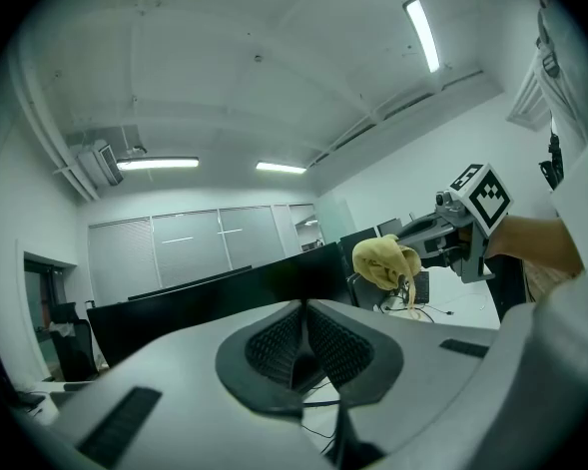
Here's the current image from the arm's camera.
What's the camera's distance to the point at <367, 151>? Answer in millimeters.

3096

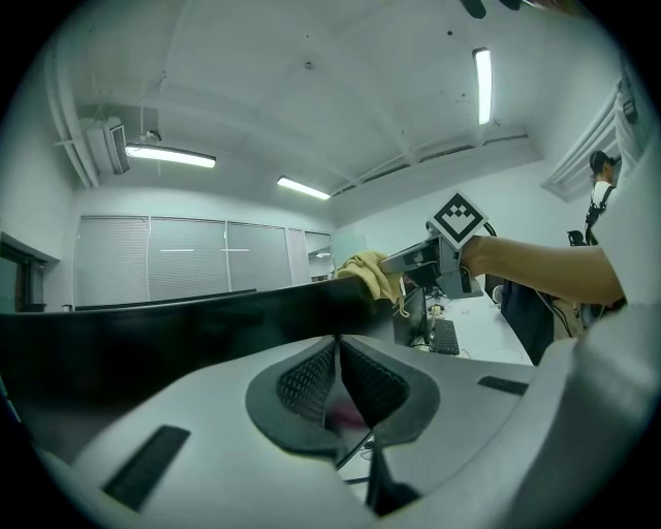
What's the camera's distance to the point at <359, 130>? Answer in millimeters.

2288

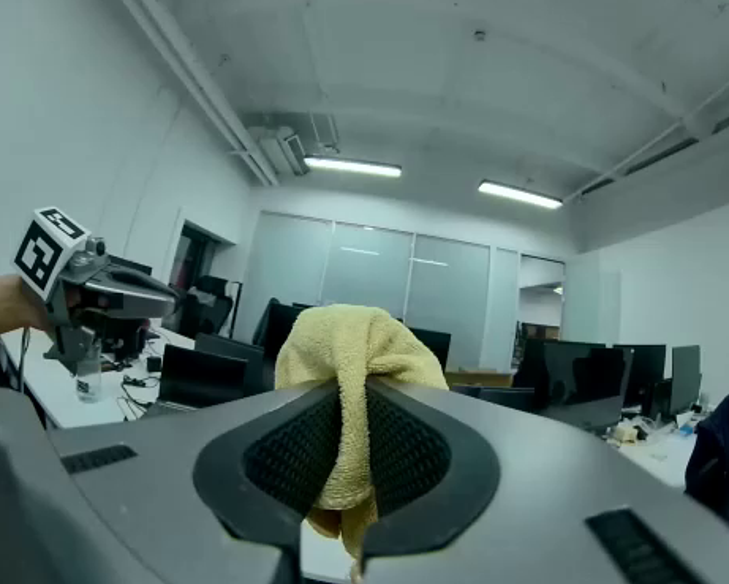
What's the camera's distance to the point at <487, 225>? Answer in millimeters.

3335

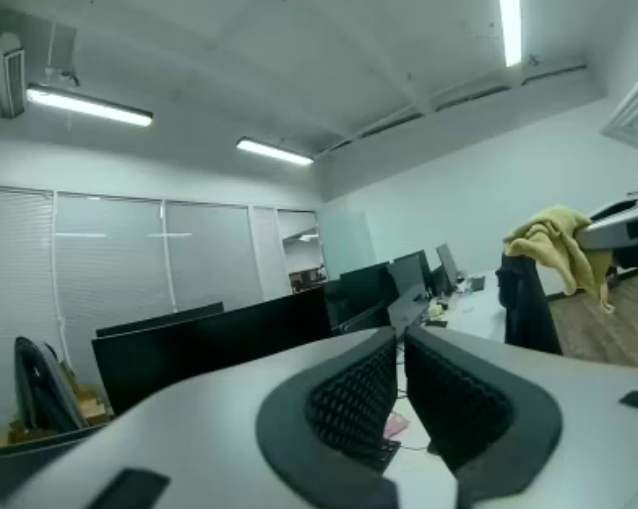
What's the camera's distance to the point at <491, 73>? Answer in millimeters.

2316

